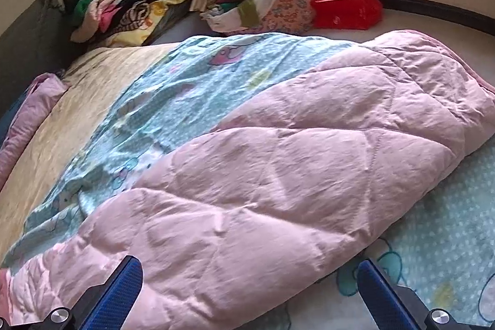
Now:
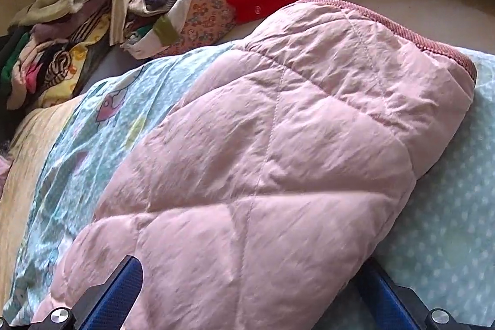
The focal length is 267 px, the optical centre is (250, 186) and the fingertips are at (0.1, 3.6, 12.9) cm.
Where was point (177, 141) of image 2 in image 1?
[326, 88]
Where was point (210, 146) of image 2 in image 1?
[355, 96]
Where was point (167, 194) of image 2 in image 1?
[315, 117]
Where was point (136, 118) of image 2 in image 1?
[260, 70]
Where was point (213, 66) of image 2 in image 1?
[347, 52]
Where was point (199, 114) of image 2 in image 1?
[345, 77]
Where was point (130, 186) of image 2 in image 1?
[274, 108]
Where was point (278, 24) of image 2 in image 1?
[395, 41]
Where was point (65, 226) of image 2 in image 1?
[155, 140]
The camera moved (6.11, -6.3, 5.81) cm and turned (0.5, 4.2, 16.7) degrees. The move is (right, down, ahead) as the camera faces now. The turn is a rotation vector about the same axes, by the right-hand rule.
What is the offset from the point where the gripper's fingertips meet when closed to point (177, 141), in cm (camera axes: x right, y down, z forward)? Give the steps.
Same point in image 1: (326, 88)
Lens distortion: too large to triangulate
Estimated depth ≈ 14.3 cm
Right of the camera ≈ -4.1 cm
Down from the camera ≈ -2.5 cm
From the fingertips = (right, down, depth) - fingertips = (-4.1, -2.5, 14.3) - (0.1, 3.6, 12.9) = (-4.2, -6.1, 1.4) cm
If I closed now, would that point be between the fingertips? no
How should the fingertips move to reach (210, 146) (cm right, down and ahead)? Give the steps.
Same point in image 1: (355, 96)
Lens distortion: too large to triangulate
Estimated depth ≈ 12.7 cm
Right of the camera = (x - centre x) · depth / focal length = (210 - 250) · 12.7 / 267 = -1.9 cm
Down from the camera = (y - centre y) · depth / focal length = (146 - 186) · 12.7 / 267 = -1.9 cm
From the fingertips = (right, down, depth) - fingertips = (-1.9, -1.9, 12.7) - (0.1, 3.6, 12.9) = (-2.0, -5.5, -0.2) cm
If I closed now, would that point be between the fingertips? no
